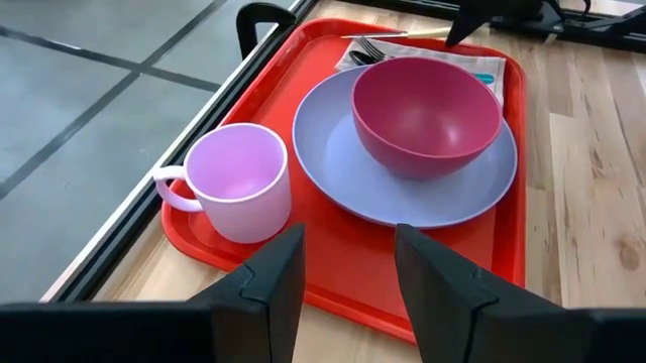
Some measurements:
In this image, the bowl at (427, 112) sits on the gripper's right.
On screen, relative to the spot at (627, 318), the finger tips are higher.
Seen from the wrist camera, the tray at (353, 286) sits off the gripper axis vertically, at 14 cm down.
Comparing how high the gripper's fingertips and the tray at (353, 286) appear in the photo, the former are higher.
